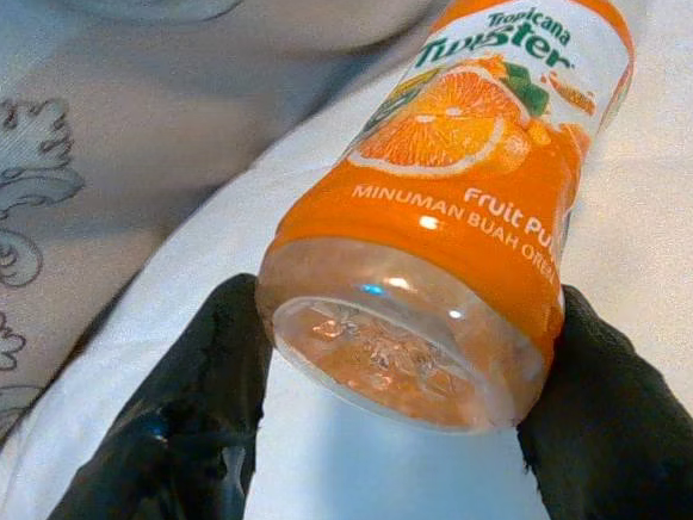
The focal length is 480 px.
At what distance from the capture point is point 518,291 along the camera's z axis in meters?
0.07

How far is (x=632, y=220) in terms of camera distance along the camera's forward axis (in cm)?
15.2

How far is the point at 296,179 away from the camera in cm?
21.1

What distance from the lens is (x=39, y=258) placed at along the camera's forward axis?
8.66 inches

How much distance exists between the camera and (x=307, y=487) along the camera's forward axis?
0.15 metres

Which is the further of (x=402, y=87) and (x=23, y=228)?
(x=23, y=228)

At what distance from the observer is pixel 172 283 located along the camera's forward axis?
209 mm

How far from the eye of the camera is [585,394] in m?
0.07

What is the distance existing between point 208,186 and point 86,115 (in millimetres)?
63

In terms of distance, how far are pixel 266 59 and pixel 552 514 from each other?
0.21 metres

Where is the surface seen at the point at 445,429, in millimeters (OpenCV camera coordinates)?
(18, 32, 89)

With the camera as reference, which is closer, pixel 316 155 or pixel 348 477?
pixel 348 477

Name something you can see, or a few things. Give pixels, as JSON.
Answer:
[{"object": "clear plastic orange-juice bottle", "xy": [446, 252]}]

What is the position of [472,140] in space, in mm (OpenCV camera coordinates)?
(22, -21, 84)

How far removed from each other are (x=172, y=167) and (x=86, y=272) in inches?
2.59

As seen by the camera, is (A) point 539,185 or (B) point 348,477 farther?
(B) point 348,477

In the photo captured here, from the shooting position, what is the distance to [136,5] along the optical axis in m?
0.18
